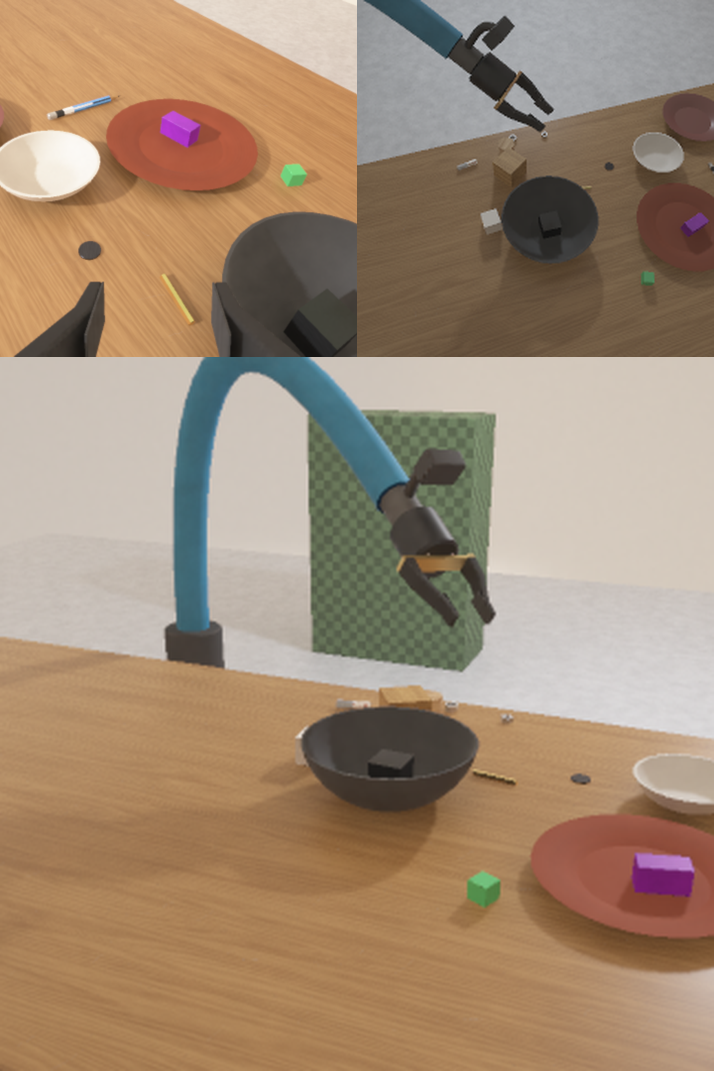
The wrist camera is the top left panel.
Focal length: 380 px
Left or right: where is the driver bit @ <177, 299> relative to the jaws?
Right

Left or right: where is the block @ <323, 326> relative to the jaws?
Right

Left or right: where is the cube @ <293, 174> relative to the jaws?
Right

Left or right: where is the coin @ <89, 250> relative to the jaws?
Left

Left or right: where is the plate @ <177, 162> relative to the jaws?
Right

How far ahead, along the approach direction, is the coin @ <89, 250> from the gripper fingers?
Approximately 188 mm

